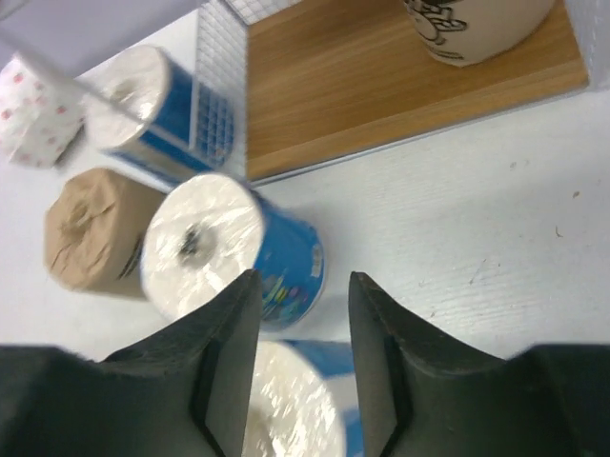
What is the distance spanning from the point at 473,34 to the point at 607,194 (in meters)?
0.142

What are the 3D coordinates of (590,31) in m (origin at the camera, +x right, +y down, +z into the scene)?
(0.209, -0.144, 0.295)

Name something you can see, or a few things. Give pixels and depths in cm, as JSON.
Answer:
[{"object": "blue roll", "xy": [236, 251], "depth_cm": 27.1}]

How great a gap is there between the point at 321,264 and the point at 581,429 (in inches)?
12.45

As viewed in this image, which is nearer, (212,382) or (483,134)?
(212,382)

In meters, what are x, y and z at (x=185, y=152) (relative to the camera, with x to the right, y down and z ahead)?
(-0.114, -0.072, 0.397)

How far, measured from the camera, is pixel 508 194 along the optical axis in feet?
0.975

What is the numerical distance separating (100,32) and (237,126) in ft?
0.987

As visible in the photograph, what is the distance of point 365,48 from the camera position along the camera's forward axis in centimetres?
37.9

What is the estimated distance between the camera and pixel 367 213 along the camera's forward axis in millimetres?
348

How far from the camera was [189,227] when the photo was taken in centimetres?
29.9

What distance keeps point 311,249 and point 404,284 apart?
0.254 ft

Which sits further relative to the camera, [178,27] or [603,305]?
[178,27]

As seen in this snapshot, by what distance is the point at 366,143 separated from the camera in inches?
13.91

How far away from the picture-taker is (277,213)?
0.995 feet

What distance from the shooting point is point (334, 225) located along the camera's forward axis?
0.361 metres

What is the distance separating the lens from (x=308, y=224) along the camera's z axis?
0.354 meters

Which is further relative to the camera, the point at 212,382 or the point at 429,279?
the point at 429,279
